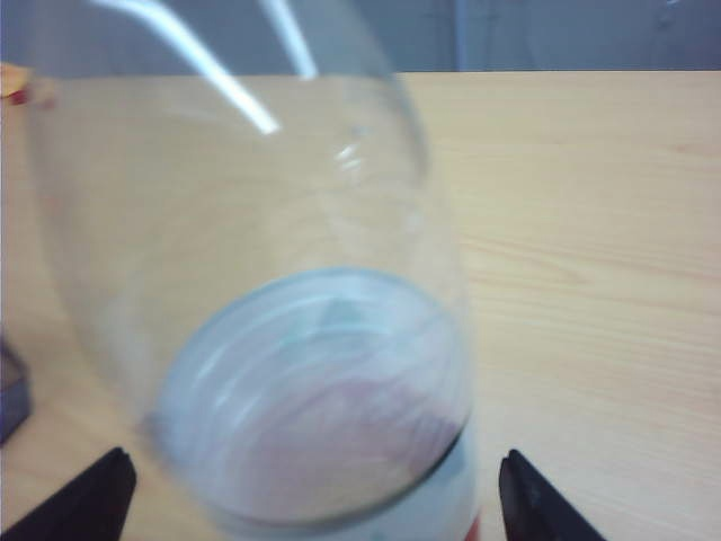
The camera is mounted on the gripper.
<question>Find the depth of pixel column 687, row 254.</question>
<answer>12 inches.</answer>
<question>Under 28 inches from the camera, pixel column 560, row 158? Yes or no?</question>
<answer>Yes.</answer>
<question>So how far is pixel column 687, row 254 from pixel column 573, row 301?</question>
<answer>3 inches.</answer>
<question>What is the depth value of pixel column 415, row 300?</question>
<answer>12 inches.</answer>
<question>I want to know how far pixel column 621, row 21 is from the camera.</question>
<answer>59 inches.</answer>
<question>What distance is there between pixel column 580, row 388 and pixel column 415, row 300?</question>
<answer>4 inches.</answer>
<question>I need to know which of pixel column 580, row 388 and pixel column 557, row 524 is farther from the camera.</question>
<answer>Pixel column 580, row 388.</answer>
